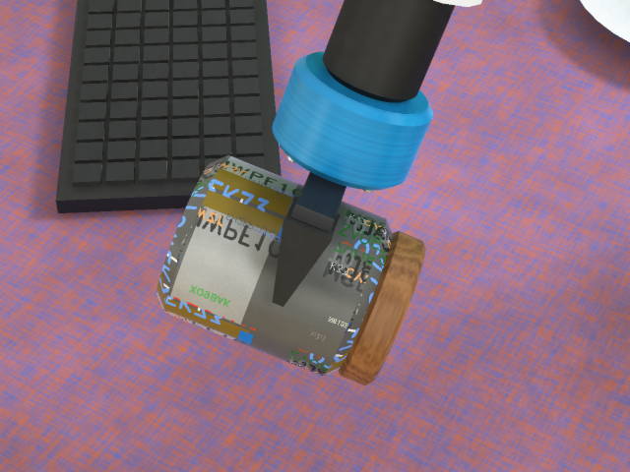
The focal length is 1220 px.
[INFO] the jar at column 242, row 265 z-depth: 489 mm.
[INFO] the spot at column 261, row 249 z-depth: 489 mm.
[INFO] d(the spot at column 168, row 270, the spot at column 353, row 189): 250 mm.
[INFO] estimated depth of the spot at column 289, row 71: 809 mm.
[INFO] depth at the spot at column 403, row 188: 729 mm.
